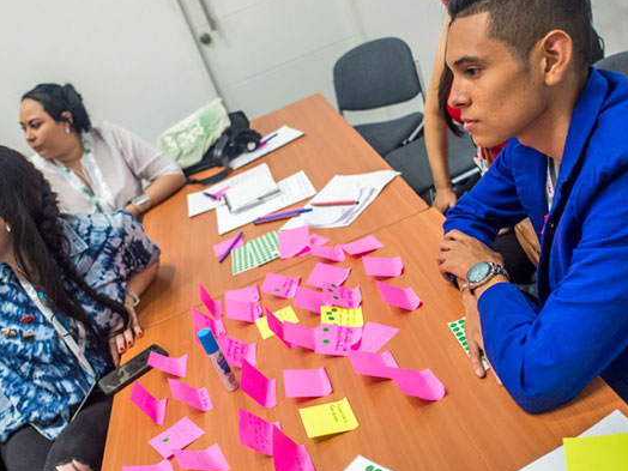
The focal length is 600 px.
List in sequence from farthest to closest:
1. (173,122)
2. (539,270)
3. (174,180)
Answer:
(173,122) → (174,180) → (539,270)

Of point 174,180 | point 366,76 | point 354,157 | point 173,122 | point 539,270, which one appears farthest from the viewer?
point 173,122

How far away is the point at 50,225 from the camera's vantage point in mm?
1767

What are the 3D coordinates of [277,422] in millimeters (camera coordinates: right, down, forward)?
(-75, 379, 1211)

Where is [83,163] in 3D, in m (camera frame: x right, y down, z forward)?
(-1.10, -0.34, 2.79)

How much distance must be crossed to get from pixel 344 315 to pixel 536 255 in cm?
57

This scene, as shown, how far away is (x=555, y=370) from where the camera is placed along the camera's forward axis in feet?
3.08

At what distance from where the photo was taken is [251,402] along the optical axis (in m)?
1.31

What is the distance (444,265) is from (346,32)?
134 inches

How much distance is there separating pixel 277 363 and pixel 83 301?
0.79 m

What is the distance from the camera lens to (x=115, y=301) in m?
1.85

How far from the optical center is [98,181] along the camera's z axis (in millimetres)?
2827

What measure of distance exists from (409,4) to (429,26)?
8.9 inches

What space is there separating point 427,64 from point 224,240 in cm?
296

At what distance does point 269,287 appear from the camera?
1683mm

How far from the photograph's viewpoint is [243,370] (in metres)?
1.25

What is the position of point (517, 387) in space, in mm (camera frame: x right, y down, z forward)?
(332, 249, 998)

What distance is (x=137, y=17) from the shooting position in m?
4.02

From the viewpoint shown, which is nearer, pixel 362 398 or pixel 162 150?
pixel 362 398

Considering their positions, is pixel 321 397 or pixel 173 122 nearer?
pixel 321 397

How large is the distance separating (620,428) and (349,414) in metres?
0.46

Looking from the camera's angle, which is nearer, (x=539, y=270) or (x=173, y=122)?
(x=539, y=270)

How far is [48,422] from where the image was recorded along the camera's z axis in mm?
1757
